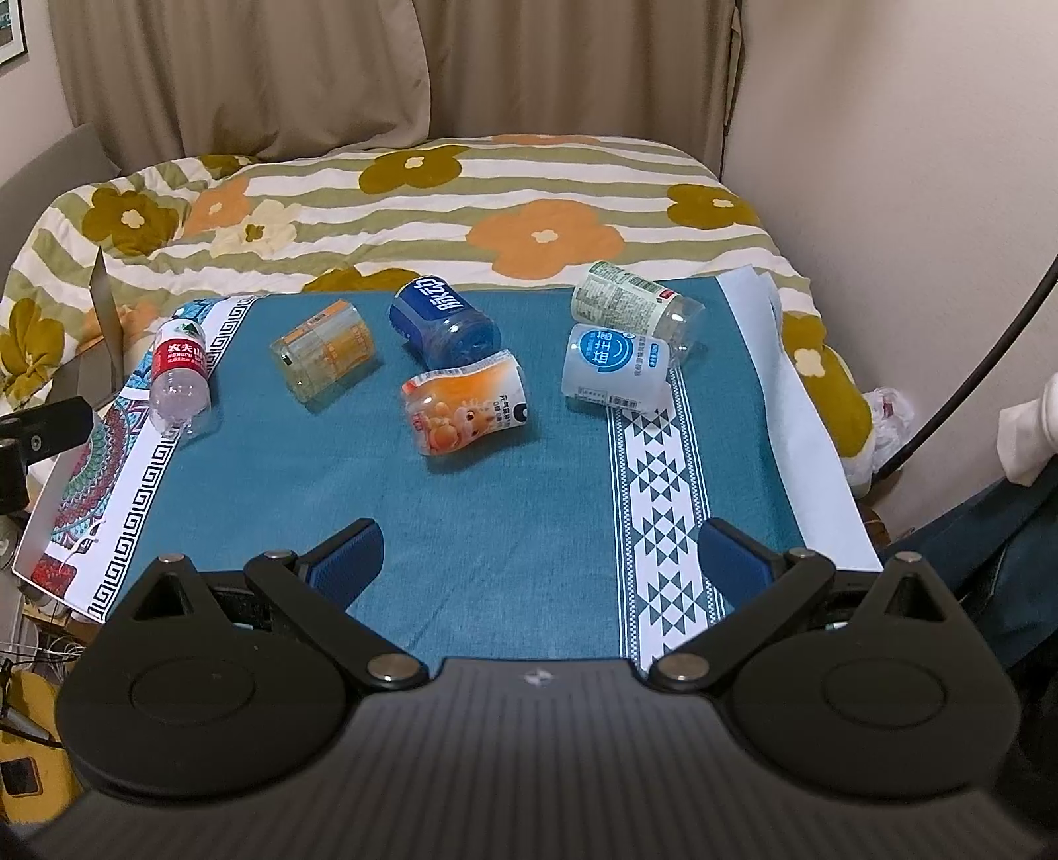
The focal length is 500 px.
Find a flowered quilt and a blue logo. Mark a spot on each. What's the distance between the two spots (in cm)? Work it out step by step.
Flowered quilt: pixel (504, 210), depth ≈ 95.8 cm
Blue logo: pixel (608, 350), depth ≈ 35.9 cm
Gap across the image ≈ 38.0 cm
Depth gap = 95.8 − 35.9 = 59.9 cm
Distance = √(gap across the image² + depth gap²) = √(38.0² + 59.9²) = 70.9 cm
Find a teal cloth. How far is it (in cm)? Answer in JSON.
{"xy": [497, 532], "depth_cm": 33.0}
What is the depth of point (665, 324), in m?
0.39
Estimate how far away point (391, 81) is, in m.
1.12
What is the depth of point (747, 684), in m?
0.05
